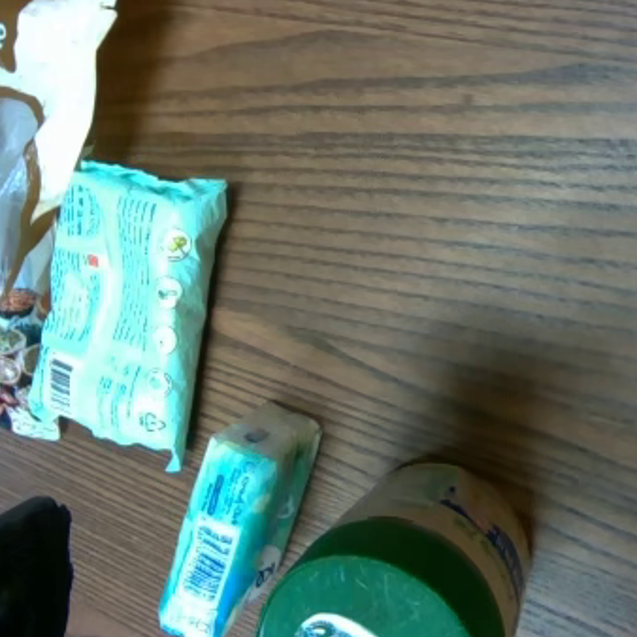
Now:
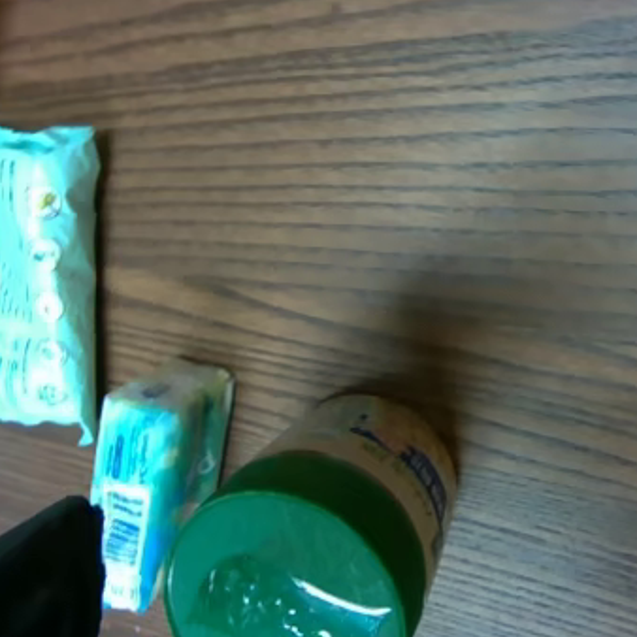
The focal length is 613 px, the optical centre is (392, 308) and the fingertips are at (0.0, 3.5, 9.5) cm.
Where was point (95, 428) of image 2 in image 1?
[186, 460]
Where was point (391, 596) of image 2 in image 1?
out of view
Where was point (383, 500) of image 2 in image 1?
[473, 578]
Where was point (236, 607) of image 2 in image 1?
out of view
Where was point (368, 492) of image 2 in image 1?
[460, 569]
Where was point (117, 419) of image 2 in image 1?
[220, 459]
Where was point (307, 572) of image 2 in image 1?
out of view
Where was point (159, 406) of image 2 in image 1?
[259, 451]
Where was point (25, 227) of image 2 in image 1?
[155, 264]
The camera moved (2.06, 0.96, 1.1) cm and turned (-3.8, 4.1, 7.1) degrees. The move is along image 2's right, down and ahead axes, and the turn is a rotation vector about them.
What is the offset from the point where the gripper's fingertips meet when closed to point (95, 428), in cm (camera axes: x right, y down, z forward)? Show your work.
Match in image 1: (186, 460)
Lens distortion: small
Corrected for the turn = (186, 460) rotated by (3.8, -4.1, -7.1) degrees = (158, 448)
Disparity in x = 158 - 95 = 63 px
Pixels from centre = 158 - 392 = -234 px
Depth = (focal length * move right - pixels from centre * move ahead) / disparity = (613 * 2.06 - (-234) * 1.1) / 63 = (1262.78 - (-257.4)) / 63 = 1520.18 / 63 = 24.1 cm
Right of the camera = (x - centre x) * depth / focal length = (95 - 392) * 24.1 / 613 = -11.7 cm
Down from the camera = (y - centre y) * depth / focal length = (428 - 308) * 24.1 / 613 = 4.7 cm
From the fingertips = (right, down, depth) - fingertips = (-11.7, 4.7, 24.1) - (0.0, 3.5, 9.5) = (-11.7, 1.2, 14.6) cm
Would closing now pinch that exact spot? no
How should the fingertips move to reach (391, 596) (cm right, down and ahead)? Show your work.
Match in image 1: out of view, so can't triangulate
Depth by eye ~ 14.3 cm
Right of the camera = (x - centre x) * depth / focal length = (391 - 392) * 14.3 / 613 = 0.0 cm
Down from the camera = (y - centre y) * depth / focal length = (596 - 308) * 14.3 / 613 = 6.7 cm
From the fingertips = (right, down, depth) - fingertips = (0.0, 6.7, 14.3) - (0.0, 3.5, 9.5) = (0.0, 3.2, 4.8) cm
Would closing now pinch that exact spot? no
